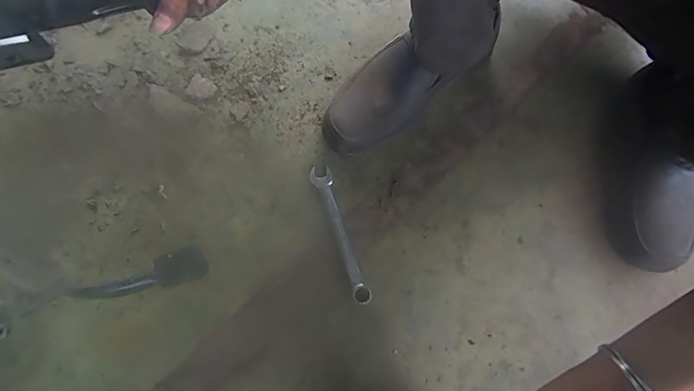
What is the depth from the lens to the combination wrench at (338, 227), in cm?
44.4
